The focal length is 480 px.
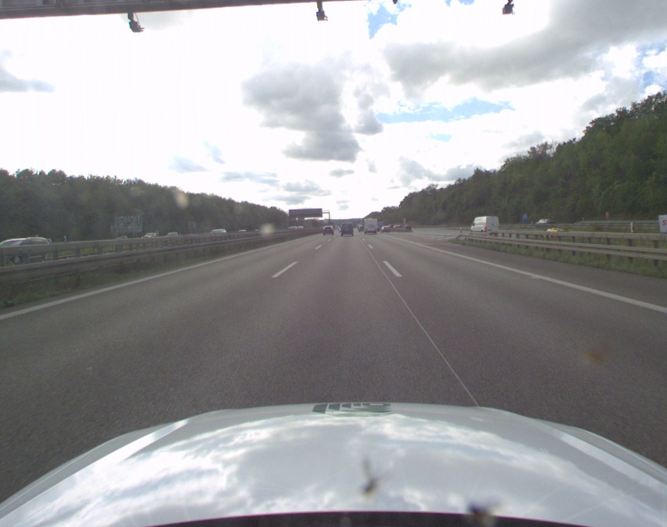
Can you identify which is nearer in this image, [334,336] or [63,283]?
[334,336]

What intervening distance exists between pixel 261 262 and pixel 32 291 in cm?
1038

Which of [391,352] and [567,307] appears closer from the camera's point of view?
[391,352]

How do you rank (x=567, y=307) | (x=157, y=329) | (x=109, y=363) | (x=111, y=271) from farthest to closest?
(x=111, y=271)
(x=567, y=307)
(x=157, y=329)
(x=109, y=363)

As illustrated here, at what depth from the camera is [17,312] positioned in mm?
9294

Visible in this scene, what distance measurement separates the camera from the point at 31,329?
24.8ft

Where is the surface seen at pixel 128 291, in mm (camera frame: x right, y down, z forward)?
(-4960, 641, 11807)

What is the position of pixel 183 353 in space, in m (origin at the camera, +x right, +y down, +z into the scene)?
(-1.81, 1.06, 5.97)

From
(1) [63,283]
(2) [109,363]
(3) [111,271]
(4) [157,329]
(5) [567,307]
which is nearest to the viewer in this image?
(2) [109,363]

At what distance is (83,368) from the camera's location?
5439mm

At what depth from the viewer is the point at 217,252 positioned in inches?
1111

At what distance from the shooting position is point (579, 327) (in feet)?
22.6

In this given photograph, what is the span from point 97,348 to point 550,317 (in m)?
6.68

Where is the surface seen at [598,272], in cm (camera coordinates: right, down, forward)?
(822, 23, 1467)

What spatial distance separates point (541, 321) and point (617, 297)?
3331 mm

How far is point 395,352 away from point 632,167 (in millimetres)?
83500

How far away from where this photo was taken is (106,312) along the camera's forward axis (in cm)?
904

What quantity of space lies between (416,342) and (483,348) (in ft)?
2.79

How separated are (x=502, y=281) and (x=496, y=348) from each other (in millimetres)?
7049

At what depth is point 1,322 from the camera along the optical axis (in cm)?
827

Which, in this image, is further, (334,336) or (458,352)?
(334,336)

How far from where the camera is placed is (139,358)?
18.6 ft

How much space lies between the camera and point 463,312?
8354mm
